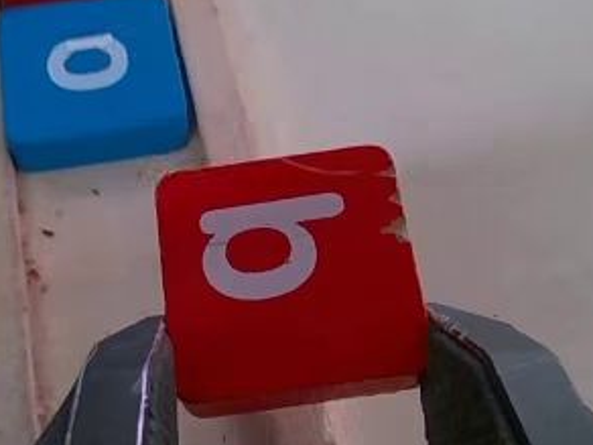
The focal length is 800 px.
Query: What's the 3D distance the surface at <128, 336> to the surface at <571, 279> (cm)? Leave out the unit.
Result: 8.0
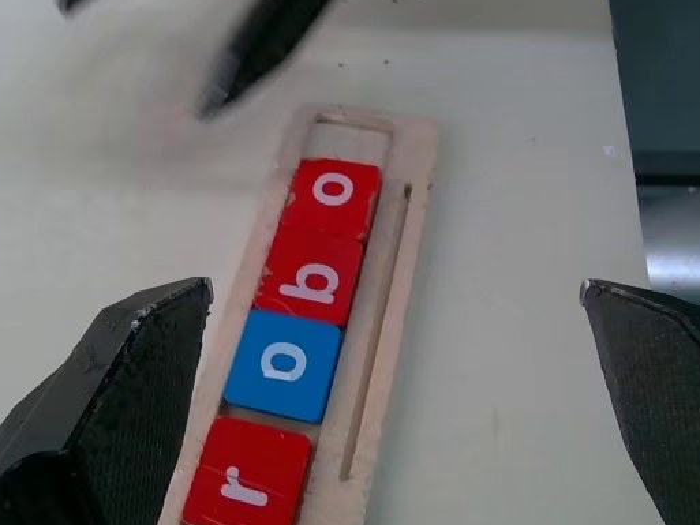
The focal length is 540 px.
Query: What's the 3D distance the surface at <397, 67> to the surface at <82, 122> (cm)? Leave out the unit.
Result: 13.4
